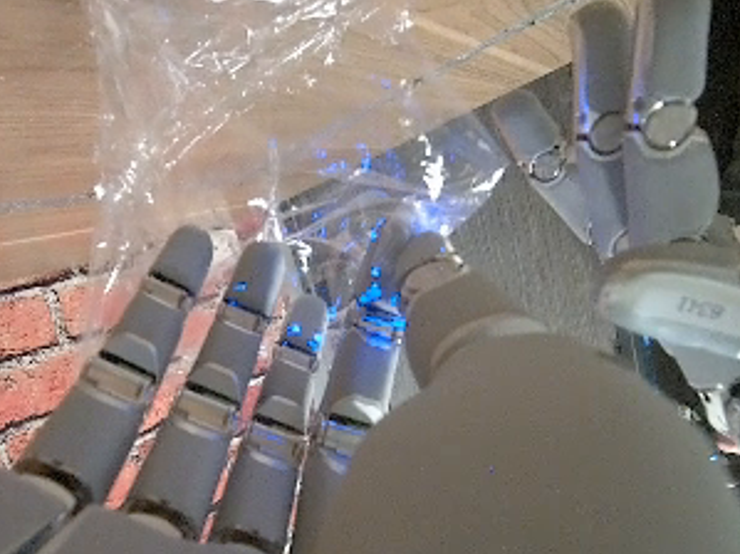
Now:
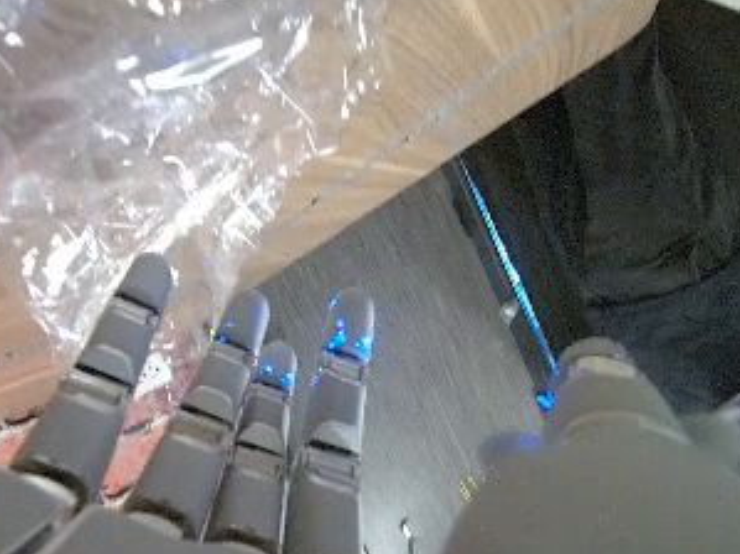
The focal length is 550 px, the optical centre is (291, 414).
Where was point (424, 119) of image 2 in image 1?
[557, 1]
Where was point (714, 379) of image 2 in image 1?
out of view
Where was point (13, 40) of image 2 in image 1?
out of view
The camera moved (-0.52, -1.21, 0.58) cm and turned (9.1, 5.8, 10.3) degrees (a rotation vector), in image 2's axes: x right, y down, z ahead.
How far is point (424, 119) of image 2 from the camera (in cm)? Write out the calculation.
In image 1: (557, 1)
Lens distortion: small, but non-square pixels can throw off triangulation
Depth by eye ≈ 39.4 cm
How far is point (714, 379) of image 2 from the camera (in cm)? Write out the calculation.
In image 1: out of view, so can't triangulate
Depth by eye ≈ 107.0 cm
